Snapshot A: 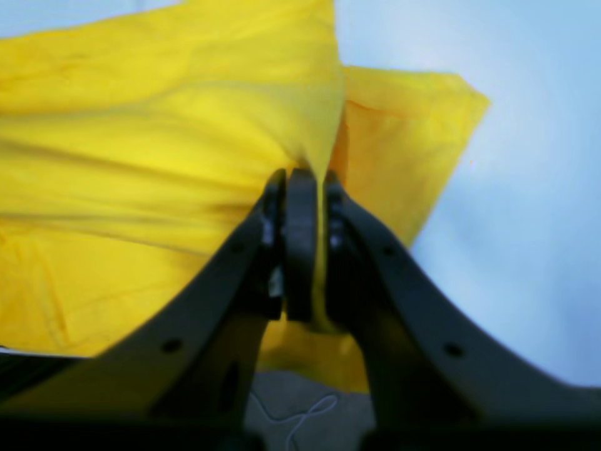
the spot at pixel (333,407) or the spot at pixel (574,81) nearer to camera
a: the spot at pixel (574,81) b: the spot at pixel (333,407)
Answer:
a
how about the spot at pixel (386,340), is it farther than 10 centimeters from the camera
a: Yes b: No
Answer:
b
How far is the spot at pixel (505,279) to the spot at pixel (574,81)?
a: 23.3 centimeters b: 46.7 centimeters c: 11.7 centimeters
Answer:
c
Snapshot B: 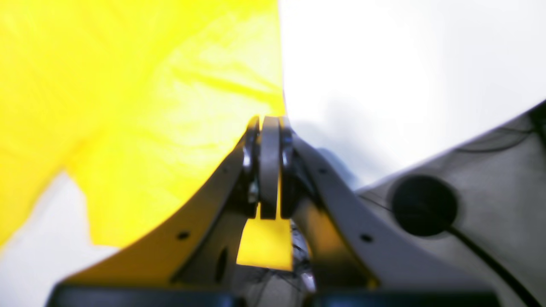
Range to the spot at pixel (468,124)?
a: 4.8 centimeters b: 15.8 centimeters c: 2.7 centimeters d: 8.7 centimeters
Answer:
b
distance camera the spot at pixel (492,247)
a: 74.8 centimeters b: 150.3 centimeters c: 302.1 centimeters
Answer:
a
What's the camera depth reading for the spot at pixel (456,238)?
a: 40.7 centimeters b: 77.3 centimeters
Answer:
b
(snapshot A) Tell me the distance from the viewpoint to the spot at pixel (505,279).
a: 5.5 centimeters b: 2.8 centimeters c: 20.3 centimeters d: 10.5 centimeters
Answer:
c
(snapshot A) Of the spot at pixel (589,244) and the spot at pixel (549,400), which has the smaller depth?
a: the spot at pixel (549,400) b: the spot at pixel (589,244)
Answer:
a
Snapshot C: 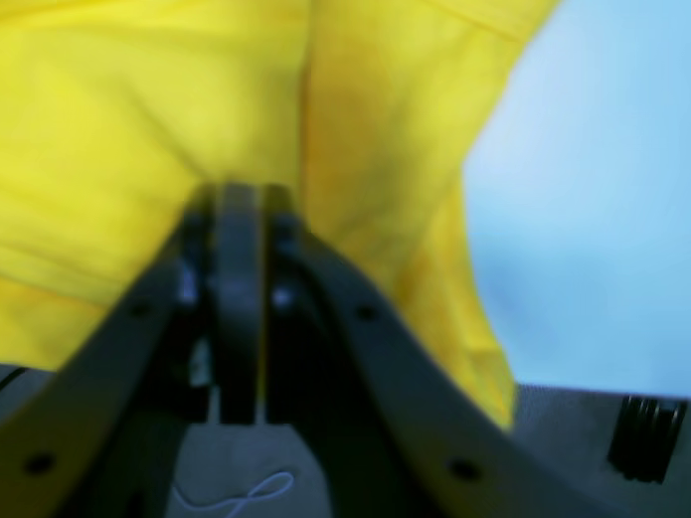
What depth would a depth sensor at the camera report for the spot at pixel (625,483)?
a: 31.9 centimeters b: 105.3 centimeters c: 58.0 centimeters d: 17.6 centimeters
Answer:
b
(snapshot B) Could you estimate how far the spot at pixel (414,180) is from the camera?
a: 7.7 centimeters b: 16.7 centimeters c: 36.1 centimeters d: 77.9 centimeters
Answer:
d
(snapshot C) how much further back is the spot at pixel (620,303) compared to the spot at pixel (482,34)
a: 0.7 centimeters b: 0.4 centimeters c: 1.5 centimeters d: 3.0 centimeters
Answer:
d
